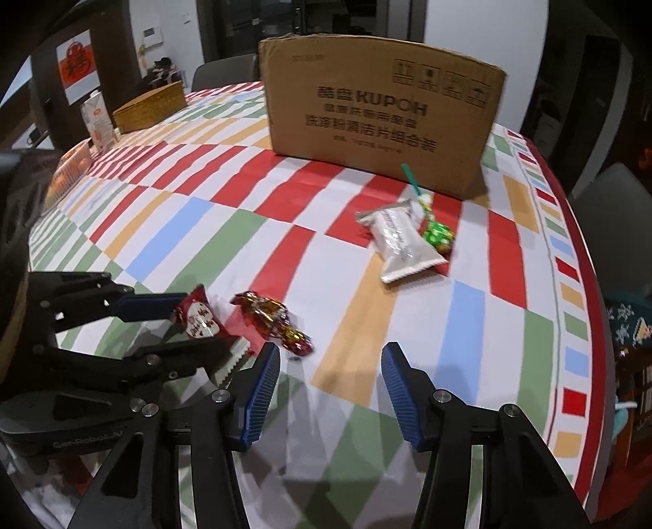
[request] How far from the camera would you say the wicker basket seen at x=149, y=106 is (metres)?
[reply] Around 0.413 m.
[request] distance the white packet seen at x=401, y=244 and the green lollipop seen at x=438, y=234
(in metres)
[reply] Around 0.036 m.
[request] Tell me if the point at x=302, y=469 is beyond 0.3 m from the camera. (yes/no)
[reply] No.
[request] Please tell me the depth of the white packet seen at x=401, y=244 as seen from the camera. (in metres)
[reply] Around 0.169 m.
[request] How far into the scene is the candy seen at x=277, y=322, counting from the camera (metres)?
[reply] Around 0.144 m.
